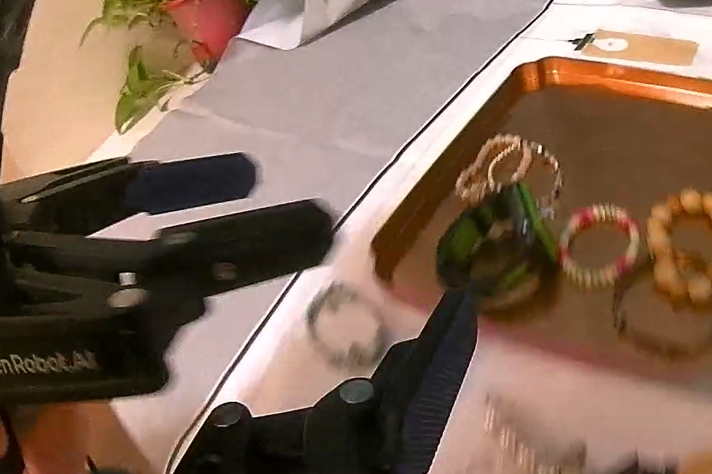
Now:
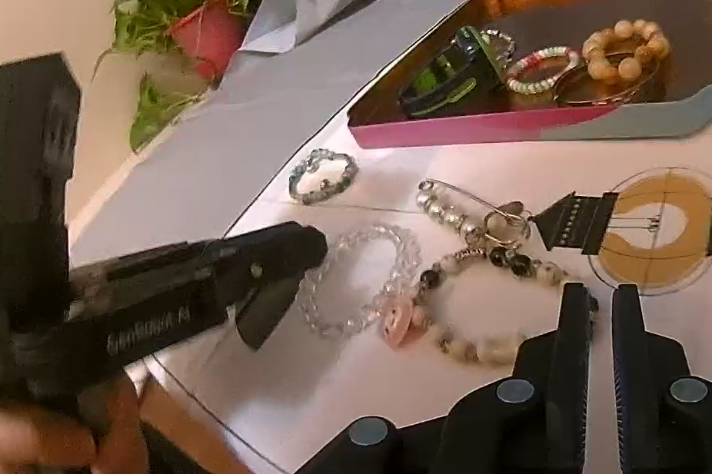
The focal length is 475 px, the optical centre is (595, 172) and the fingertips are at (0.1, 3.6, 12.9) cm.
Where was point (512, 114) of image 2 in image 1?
[576, 347]
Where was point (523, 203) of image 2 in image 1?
[586, 447]
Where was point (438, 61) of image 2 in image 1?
[481, 211]
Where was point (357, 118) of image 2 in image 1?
[385, 262]
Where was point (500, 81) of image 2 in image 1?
[553, 261]
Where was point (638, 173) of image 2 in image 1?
[699, 444]
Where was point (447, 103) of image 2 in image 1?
[503, 303]
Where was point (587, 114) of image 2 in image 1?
[655, 370]
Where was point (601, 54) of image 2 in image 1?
[669, 251]
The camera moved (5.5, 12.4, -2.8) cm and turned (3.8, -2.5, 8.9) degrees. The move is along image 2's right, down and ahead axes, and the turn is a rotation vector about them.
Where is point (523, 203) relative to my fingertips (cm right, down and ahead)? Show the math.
In image 1: (586, 447)
Lens distortion: too large to triangulate
Depth ≈ 20.2 cm
Right of the camera = (x − centre x) × depth / focal length = (523 − 595) × 20.2 / 475 = -3.1 cm
Down from the camera = (y − centre y) × depth / focal length = (203 − 172) × 20.2 / 475 = 1.3 cm
Offset = (right, down, depth) − fingertips = (-3.1, 1.3, 20.2) − (0.1, 3.6, 12.9) = (-3.2, -2.3, 7.3) cm
Between the fingers? no
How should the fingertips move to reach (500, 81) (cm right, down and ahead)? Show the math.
In image 1: (553, 261)
Lens distortion: small
Corrected for the turn = (553, 261) rotated by (-3.8, 2.5, -8.9) degrees = (590, 298)
Parallax in y = 298 − 81 = 217 px
Pixels from centre = 298 − 172 = 126 px
Depth = (focal length × move down − pixels from centre × move ahead) / parallax = (475 × 12.4 − 126 × (-2.8)) / 217 = (5890 − (-352.8)) / 217 = 6242.8 / 217 = 28.8 cm
Right of the camera ≈ -5.9 cm
Down from the camera ≈ -5.7 cm
Offset = (right, down, depth) − fingertips = (-5.9, -5.7, 28.8) − (0.1, 3.6, 12.9) = (-6.0, -9.3, 15.9) cm
Between the fingers? no
